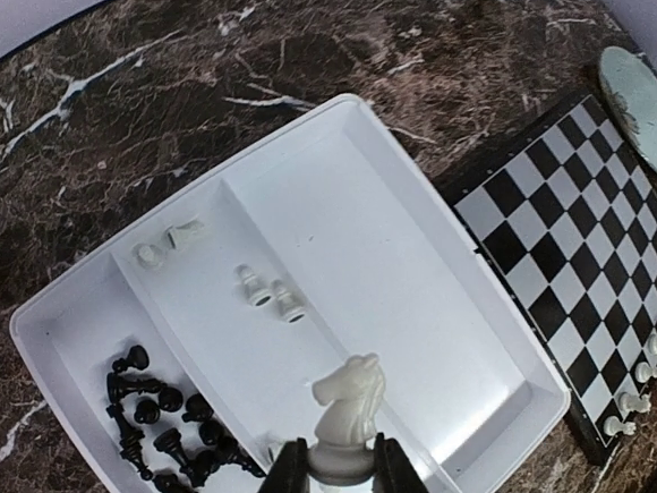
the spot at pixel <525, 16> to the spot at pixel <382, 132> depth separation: 13.2 centimetres
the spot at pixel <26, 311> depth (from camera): 18.1 centimetres
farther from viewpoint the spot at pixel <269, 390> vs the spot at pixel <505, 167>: the spot at pixel <505, 167>
